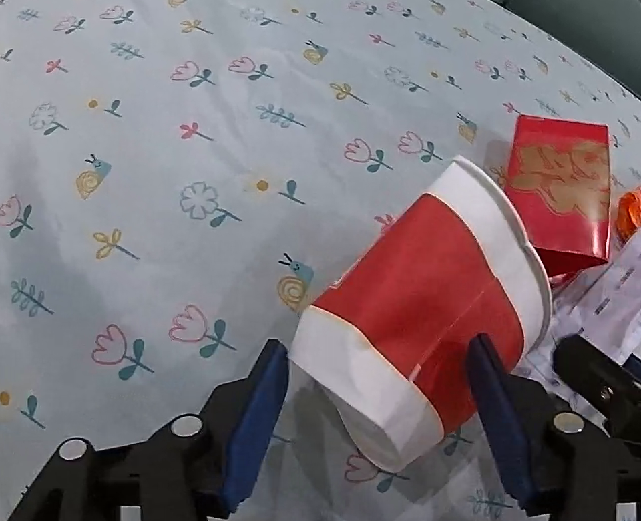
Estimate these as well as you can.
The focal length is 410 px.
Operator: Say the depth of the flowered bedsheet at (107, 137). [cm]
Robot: 16.2 centimeters
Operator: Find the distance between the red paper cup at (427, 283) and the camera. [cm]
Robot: 11.5 centimeters
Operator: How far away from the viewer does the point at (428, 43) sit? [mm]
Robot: 244 millimeters
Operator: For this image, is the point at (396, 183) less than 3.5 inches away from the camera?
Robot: no
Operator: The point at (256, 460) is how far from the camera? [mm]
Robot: 86 millimeters
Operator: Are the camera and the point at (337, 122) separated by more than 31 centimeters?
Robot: no
